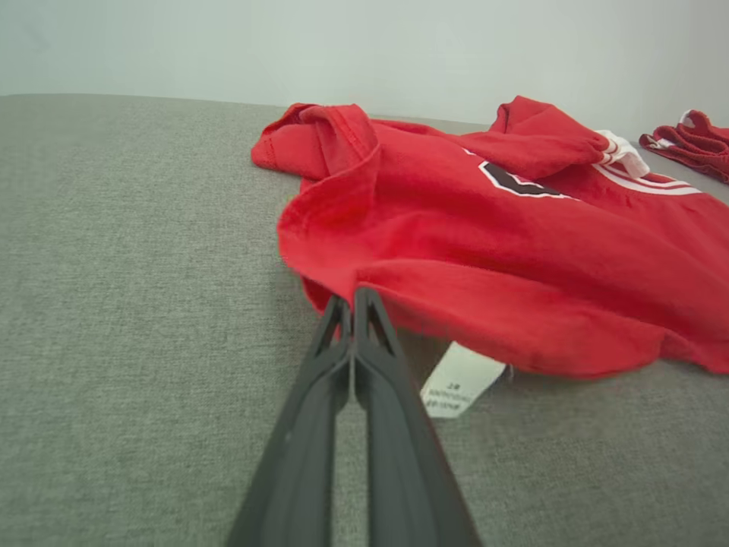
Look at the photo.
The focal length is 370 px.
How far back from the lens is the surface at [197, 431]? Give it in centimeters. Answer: 13 centimeters.
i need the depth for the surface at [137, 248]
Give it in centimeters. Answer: 18 centimeters.
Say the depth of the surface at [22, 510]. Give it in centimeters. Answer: 10 centimeters.
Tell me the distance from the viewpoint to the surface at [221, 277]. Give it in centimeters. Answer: 17 centimeters.
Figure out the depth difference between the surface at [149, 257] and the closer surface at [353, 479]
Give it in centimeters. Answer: 5 centimeters.
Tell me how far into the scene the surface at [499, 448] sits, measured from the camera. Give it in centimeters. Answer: 14 centimeters.
